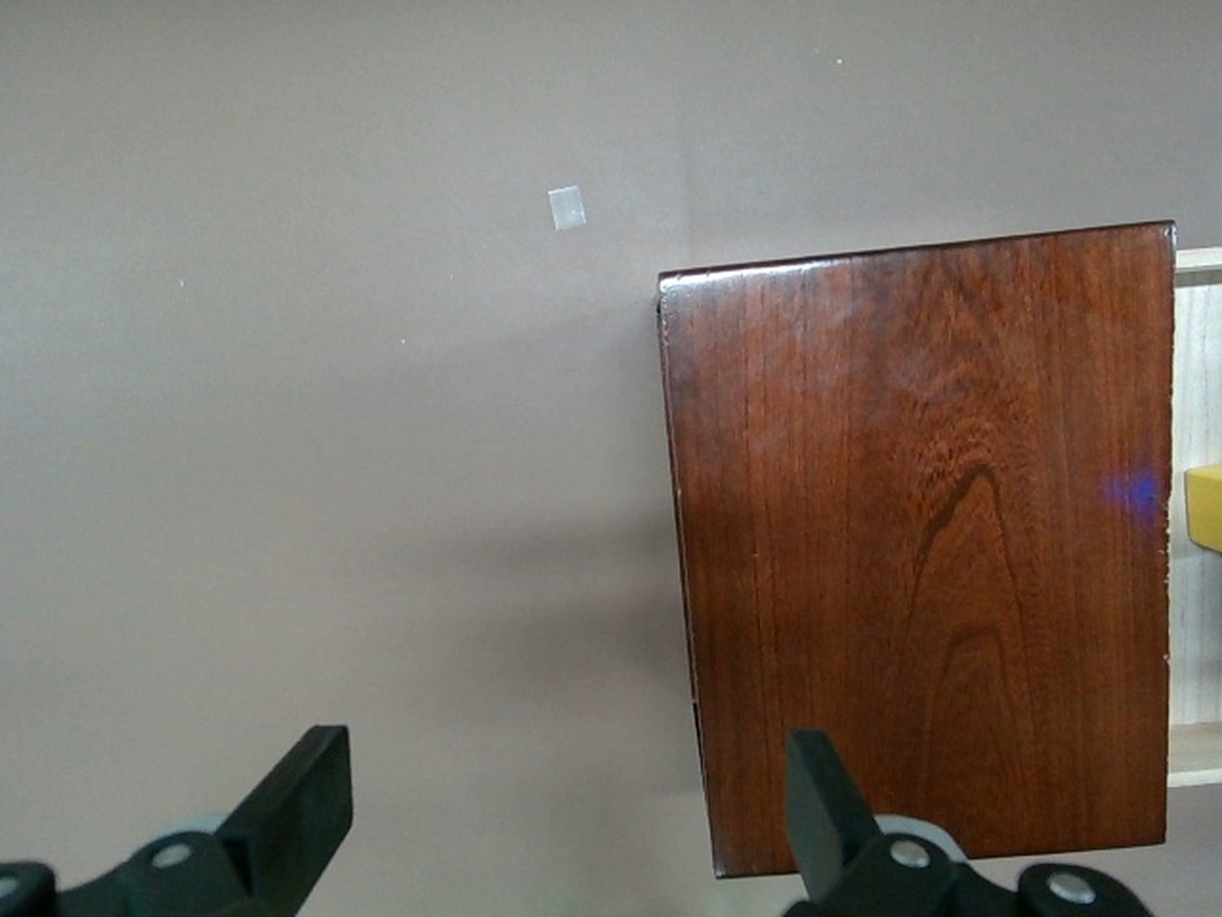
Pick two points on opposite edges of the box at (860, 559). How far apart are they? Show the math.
Real size ≈ 25.7 cm
Endpoints: (681, 575), (1168, 532)
Size in pixels = √((1168 - 681)² + (575 - 532)²) = 489 px
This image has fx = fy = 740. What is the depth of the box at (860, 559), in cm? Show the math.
Distance = focal length · real size / size in pixels = 740 · 25.7 / 489 = 38.9 cm
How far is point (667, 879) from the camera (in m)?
0.657
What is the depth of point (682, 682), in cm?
62.6
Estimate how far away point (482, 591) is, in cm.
62.0
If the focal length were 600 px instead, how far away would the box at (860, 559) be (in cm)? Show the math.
Distance = focal length · real size / size in pixels = 600 · 25.7 / 489 = 31.5 cm
